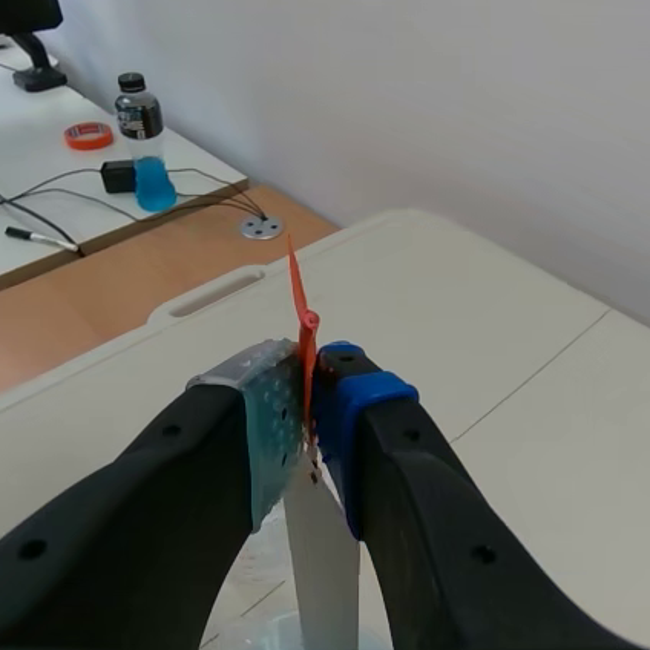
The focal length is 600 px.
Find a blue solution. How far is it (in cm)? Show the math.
Location: (155, 193)
Edge pixels: (141, 159), (162, 210)
Span in the image = √((162 − 141)² + (210 − 159)²) = 55 px
Real span ≈ 9.2 cm
Distance = focal length × real span / span in the image = 600 × 9.2 / 55 = 100.4 cm
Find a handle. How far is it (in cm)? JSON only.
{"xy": [241, 278], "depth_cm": 60.7}
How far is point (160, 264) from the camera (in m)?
0.978
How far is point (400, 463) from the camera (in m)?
0.083
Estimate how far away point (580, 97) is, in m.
0.645
